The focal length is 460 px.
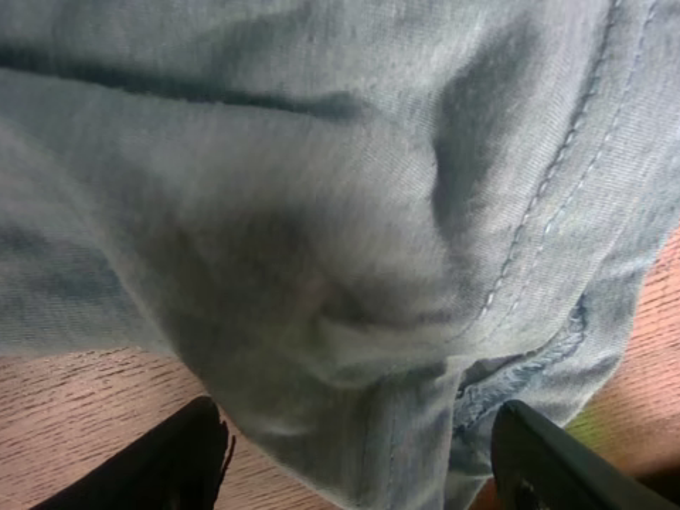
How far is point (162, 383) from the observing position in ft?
0.366

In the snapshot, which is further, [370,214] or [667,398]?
[667,398]

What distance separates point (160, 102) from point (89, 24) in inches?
0.63

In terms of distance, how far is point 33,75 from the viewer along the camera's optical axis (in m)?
0.070

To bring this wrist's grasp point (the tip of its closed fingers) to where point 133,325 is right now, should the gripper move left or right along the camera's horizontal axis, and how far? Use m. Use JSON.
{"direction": "left", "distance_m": 0.043}

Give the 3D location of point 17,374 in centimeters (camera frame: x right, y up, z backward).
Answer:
(-7.4, -2.8, -10.8)

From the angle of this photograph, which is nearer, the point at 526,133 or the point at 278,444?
the point at 526,133

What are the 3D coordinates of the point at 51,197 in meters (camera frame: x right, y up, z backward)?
(-0.046, 0.009, -0.074)

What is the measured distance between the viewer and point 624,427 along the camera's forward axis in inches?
5.03

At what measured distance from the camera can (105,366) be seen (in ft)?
0.354

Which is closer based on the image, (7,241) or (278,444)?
(7,241)

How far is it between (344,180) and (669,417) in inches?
4.76

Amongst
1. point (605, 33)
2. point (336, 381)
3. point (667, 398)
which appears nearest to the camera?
point (605, 33)

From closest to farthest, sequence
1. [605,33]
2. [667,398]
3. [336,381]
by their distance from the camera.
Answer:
[605,33] < [336,381] < [667,398]

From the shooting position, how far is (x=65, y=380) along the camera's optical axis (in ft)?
0.359

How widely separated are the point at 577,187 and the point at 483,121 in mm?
22

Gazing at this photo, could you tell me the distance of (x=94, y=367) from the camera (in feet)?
0.354

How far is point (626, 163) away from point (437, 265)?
1.52 inches

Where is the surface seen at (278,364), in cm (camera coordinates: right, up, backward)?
(-1.2, -2.2, -9.2)

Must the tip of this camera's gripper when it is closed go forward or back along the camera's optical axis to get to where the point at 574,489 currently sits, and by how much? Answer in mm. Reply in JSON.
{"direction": "back", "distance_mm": 33}

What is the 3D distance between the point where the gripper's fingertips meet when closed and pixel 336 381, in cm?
0.9

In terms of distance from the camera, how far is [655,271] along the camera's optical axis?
10.0 centimetres

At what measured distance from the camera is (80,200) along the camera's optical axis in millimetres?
72

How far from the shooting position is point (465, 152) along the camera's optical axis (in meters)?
0.077

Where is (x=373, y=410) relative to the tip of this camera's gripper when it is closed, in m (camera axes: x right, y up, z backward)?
(0.004, 0.001, -0.005)

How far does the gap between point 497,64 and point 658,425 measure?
11.9cm

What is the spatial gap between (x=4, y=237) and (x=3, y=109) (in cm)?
2.3
